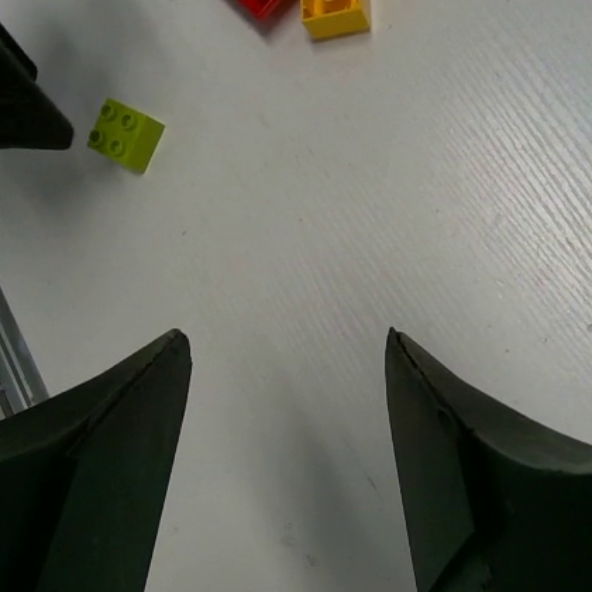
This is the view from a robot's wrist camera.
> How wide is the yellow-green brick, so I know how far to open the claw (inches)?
1.5
